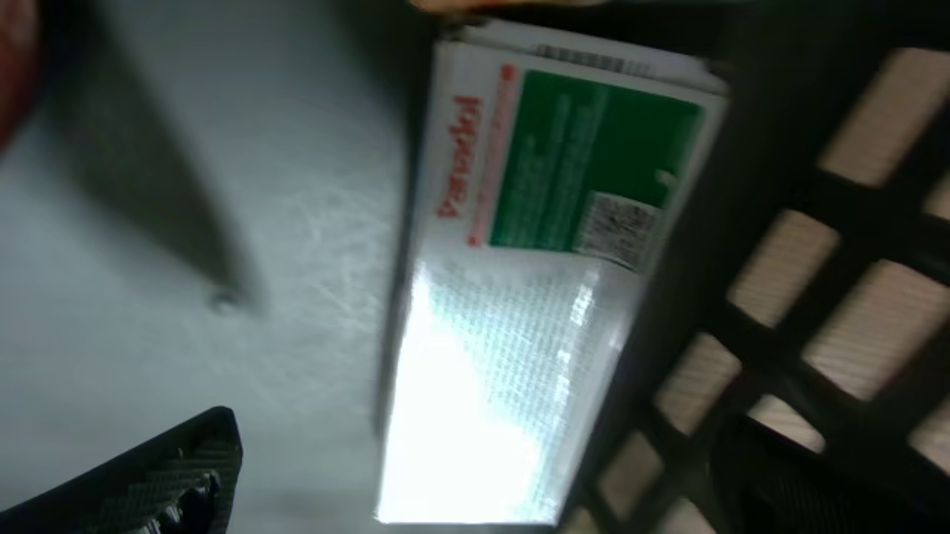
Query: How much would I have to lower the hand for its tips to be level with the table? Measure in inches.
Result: 1.5
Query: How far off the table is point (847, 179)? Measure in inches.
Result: 0.9
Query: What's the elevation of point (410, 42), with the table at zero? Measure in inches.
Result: 0.0
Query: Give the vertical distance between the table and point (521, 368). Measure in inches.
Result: 0.8
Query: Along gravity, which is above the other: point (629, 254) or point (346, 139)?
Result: point (629, 254)
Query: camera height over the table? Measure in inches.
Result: 4.0
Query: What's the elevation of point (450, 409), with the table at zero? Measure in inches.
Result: 0.8
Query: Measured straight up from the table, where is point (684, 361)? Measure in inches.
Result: 0.7
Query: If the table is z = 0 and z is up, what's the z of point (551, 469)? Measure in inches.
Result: 0.9
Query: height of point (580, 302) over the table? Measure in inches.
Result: 0.8
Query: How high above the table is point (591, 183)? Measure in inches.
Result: 0.8
